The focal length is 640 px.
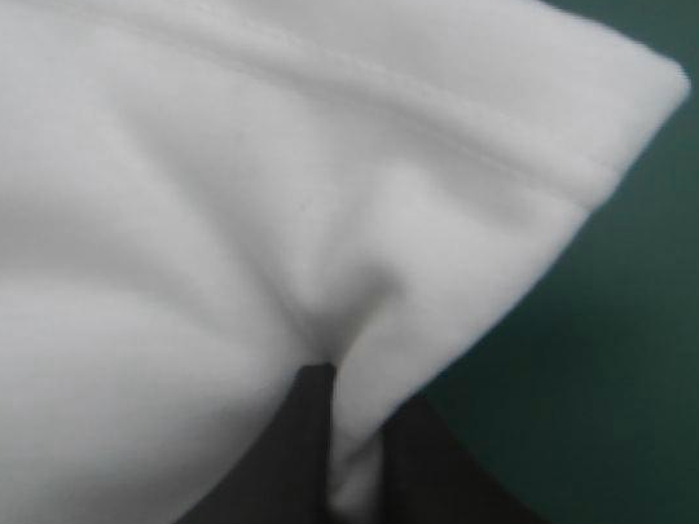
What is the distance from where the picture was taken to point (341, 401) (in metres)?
0.109

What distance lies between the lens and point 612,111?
4.76 inches

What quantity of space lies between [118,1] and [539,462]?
130 mm

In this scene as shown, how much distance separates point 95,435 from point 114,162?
5.2 cm

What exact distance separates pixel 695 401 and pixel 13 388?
13.8cm

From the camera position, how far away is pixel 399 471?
8.4cm

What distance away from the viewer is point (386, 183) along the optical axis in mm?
120

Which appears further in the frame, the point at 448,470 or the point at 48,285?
the point at 48,285

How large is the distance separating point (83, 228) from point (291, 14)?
57mm

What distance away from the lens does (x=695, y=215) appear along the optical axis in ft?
0.426

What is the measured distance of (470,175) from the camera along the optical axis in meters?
0.120

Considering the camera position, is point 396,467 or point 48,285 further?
point 48,285

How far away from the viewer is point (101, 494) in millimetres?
125

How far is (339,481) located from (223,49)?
0.082 meters

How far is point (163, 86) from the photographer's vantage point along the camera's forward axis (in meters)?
0.124

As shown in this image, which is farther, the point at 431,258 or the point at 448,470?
the point at 431,258

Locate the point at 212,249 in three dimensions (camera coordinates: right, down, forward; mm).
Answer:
(-27, -3, 124)

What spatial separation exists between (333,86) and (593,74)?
49 mm

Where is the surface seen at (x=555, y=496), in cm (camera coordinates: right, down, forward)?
(4.6, 5.2, 14.5)

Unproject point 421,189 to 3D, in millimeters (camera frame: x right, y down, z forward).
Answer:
(13, -14, 120)

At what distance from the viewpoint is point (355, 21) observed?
0.395 feet
